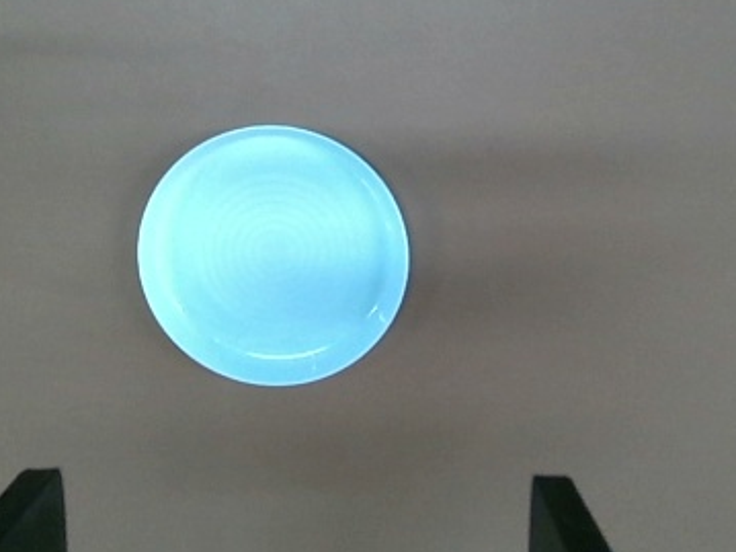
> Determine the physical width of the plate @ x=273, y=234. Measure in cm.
Looks like 18.7 centimetres.
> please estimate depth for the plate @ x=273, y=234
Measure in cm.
Estimated at 55.6 centimetres.
